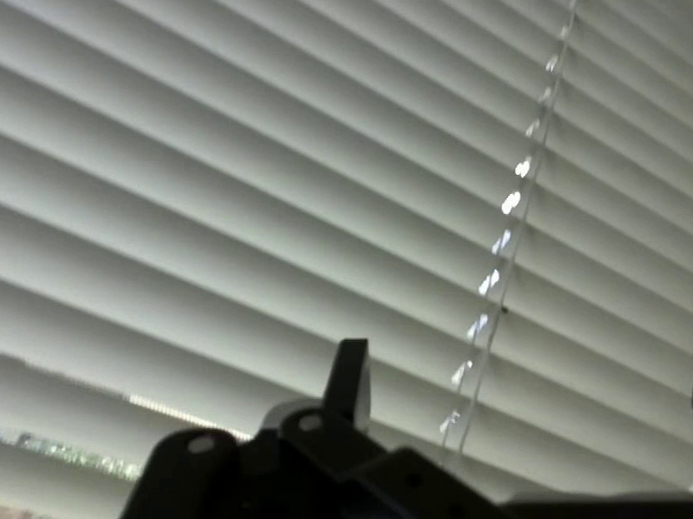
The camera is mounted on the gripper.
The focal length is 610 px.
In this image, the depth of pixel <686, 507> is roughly 3.4 inches.
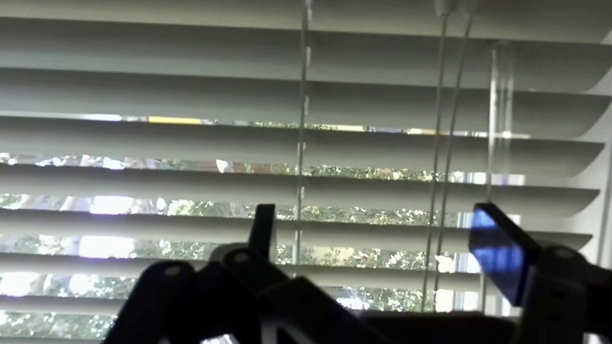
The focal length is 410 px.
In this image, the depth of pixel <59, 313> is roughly 7.8 inches.
